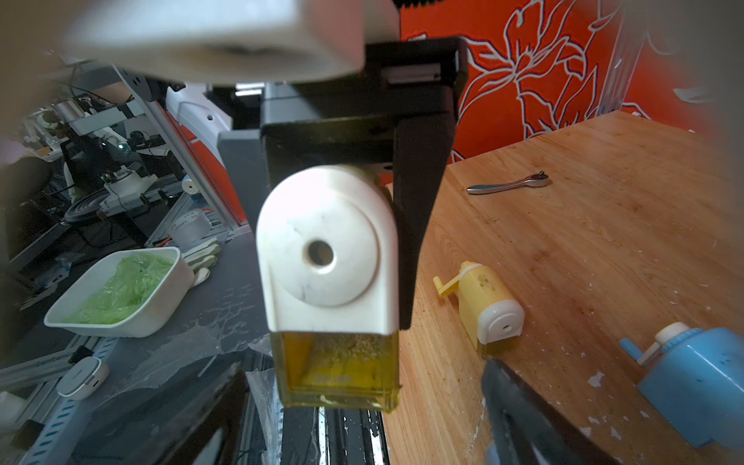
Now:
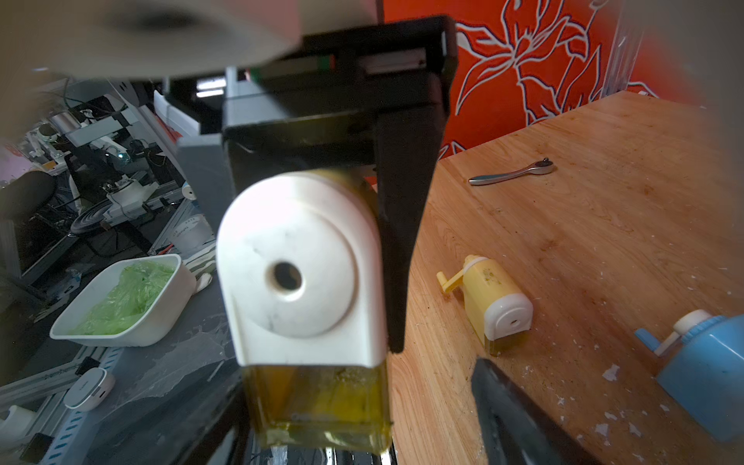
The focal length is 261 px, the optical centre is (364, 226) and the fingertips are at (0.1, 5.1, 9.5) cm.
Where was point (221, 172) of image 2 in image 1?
[258, 163]
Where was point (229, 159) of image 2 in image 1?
[265, 152]
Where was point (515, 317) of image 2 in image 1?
[507, 322]
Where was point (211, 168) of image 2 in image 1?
[249, 160]
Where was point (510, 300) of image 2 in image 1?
[503, 306]
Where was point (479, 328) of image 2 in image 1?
[472, 332]
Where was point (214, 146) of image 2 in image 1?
[253, 140]
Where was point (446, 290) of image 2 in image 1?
[442, 294]
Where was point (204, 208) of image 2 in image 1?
[238, 196]
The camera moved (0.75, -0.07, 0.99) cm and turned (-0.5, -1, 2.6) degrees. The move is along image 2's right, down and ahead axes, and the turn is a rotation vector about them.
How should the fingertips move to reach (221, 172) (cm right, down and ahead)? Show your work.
Match in image 1: (258, 163)
Lens distortion: small
Corrected for the turn = (258, 163) rotated by (0.5, 1, -2.6) degrees = (260, 166)
Shift in x = 260 - 221 = 39 px
Pixels from centre = 260 - 364 = -104 px
Depth = (focal length * move right - pixels from centre * move ahead) / shift = (261 * 0.75 - (-104) * 0.99) / 39 = (195.75 - (-102.96)) / 39 = 298.71 / 39 = 7.7 cm
Right of the camera = (x - centre x) * depth / focal length = (221 - 364) * 7.7 / 261 = -4.2 cm
Down from the camera = (y - centre y) * depth / focal length = (172 - 226) * 7.7 / 261 = -1.6 cm
From the fingertips = (right, down, depth) - fingertips = (-4.2, -1.6, 7.7) - (0.1, 5.1, 9.5) = (-4.3, -6.7, -1.8) cm
Is that point where the fingertips would close? no
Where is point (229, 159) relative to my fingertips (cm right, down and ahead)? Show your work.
Match in image 1: (265, 152)
Lens distortion: small
Corrected for the turn = (265, 152) rotated by (0.5, 1, -2.6) degrees = (267, 154)
Shift in x = 267 - 229 = 38 px
Pixels from centre = 267 - 364 = -97 px
Depth = (focal length * move right - pixels from centre * move ahead) / shift = (261 * 0.75 - (-97) * 0.99) / 38 = (195.75 - (-96.03)) / 38 = 291.78 / 38 = 7.7 cm
Right of the camera ~ -4.0 cm
Down from the camera ~ -1.8 cm
From the fingertips = (right, down, depth) - fingertips = (-4.0, -1.8, 7.7) - (0.1, 5.1, 9.5) = (-4.1, -6.9, -1.8) cm
Is that point where the fingertips would close? no
